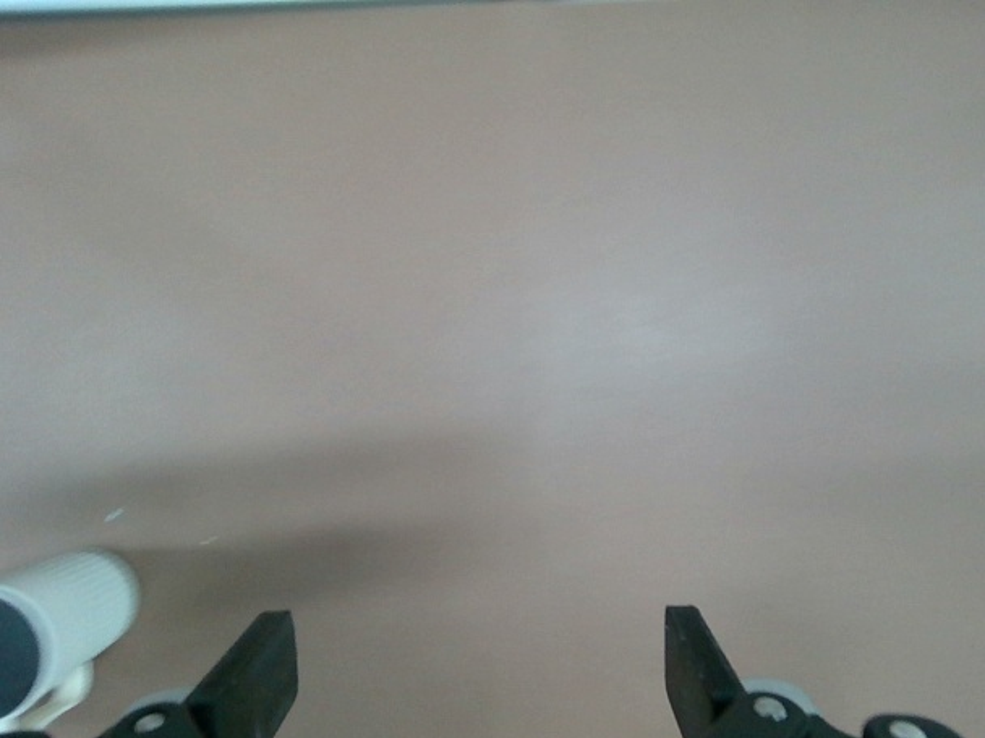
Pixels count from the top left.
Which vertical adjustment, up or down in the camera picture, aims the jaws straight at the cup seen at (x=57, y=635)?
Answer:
Down, in the image.
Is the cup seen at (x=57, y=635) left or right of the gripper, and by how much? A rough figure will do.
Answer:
Something like 28 centimetres to the left.
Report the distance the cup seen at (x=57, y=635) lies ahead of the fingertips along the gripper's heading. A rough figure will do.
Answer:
21 centimetres in the pointing direction.
